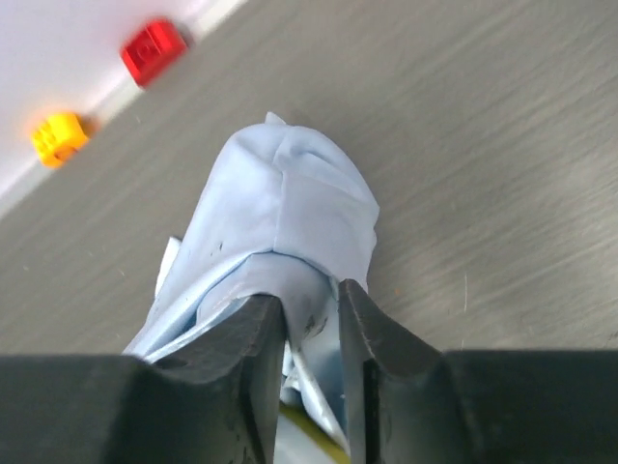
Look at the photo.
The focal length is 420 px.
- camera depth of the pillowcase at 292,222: 16.0 centimeters
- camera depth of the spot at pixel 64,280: 48.3 centimeters
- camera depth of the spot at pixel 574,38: 28.4 centimeters
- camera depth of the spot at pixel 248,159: 18.8 centimeters
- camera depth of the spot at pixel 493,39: 30.3 centimeters
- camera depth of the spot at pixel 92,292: 46.7 centimeters
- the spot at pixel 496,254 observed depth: 30.9 centimeters
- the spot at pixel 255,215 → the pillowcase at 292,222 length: 1.7 centimeters
